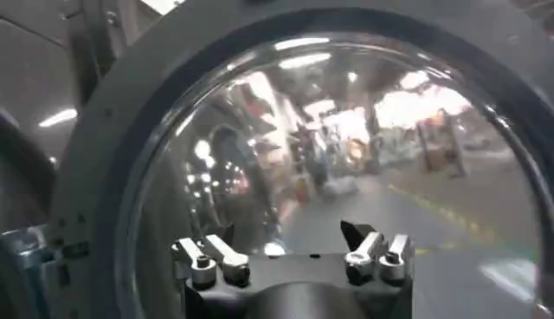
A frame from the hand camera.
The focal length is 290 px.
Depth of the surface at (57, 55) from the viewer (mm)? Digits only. 369
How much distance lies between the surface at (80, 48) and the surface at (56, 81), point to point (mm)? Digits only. 68
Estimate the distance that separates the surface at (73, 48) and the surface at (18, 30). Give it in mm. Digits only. 64
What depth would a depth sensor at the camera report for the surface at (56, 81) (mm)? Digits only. 360
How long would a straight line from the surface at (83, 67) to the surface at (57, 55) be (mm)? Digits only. 33
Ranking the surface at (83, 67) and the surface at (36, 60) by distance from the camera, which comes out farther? surface at (83, 67)
